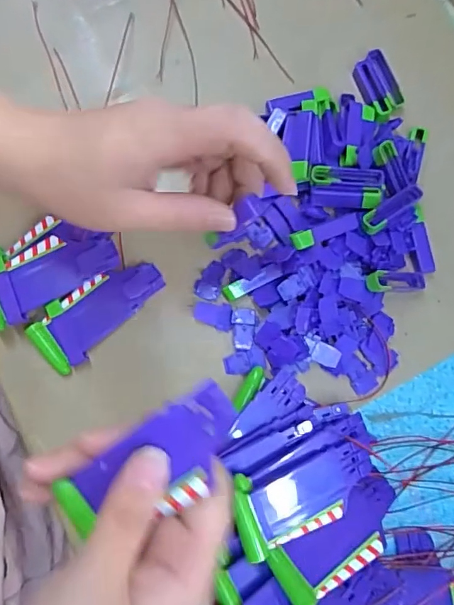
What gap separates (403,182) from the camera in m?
0.310

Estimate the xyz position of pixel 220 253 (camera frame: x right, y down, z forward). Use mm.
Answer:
(-4, -33, 321)

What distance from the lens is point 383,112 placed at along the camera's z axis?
12.88 inches

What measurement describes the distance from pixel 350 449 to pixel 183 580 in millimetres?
138

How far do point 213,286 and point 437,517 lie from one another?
0.199m

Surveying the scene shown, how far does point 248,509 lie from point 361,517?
7.2cm

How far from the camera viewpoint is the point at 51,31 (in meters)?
0.355

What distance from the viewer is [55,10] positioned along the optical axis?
0.357m

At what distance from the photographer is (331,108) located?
329 millimetres

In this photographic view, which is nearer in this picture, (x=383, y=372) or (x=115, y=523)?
(x=115, y=523)

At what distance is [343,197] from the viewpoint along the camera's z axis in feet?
1.012

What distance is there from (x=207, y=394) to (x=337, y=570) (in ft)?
0.471

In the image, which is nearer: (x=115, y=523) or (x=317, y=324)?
(x=115, y=523)

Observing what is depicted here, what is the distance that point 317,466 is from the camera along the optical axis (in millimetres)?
274

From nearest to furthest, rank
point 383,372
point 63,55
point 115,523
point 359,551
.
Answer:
1. point 115,523
2. point 359,551
3. point 383,372
4. point 63,55

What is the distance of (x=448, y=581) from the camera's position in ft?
0.897

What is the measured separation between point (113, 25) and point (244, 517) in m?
0.352

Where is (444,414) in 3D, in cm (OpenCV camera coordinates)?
(13.9, 7.2, 30.2)

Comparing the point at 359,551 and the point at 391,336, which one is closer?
the point at 359,551

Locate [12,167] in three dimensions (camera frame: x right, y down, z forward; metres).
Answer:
(-0.103, -0.065, 0.228)

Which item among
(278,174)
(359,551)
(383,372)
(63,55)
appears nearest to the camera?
(278,174)

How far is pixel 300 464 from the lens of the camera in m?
0.272

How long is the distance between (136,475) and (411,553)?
0.189 metres
